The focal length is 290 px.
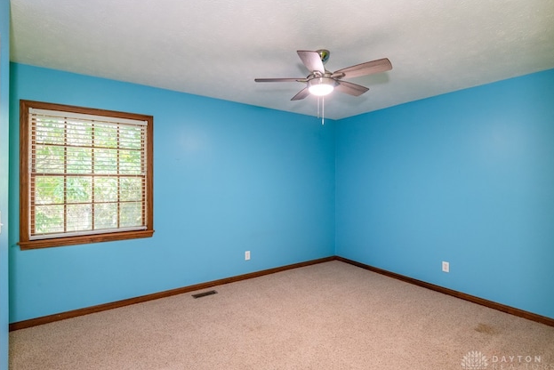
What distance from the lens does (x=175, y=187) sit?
338 cm

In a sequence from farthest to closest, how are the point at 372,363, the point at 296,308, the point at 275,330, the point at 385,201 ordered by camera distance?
1. the point at 385,201
2. the point at 296,308
3. the point at 275,330
4. the point at 372,363

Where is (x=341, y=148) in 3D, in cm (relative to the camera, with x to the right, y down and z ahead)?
(106, -60, 485)

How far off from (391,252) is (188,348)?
2.92 metres

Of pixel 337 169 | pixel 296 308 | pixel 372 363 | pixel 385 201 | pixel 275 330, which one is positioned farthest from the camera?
pixel 337 169

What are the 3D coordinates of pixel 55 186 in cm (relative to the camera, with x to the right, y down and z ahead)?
(-206, 1, 271)

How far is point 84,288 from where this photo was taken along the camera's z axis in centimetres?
285

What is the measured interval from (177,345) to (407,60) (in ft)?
10.0

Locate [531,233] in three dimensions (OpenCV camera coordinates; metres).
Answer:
(2.44, 0.46, 2.81)

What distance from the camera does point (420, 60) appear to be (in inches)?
98.7

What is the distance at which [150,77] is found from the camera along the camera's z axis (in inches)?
115

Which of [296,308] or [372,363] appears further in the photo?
[296,308]

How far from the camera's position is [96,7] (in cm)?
177

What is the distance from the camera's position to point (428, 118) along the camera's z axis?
143 inches

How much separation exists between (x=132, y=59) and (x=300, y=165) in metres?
2.68

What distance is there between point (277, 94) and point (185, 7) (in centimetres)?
183

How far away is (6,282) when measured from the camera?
173cm

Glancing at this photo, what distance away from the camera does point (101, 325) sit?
2626 millimetres

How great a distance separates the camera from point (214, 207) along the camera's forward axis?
12.1ft

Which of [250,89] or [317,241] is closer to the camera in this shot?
[250,89]

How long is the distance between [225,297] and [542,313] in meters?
3.11

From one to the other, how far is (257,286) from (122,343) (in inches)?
64.4

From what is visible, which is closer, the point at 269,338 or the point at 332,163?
the point at 269,338
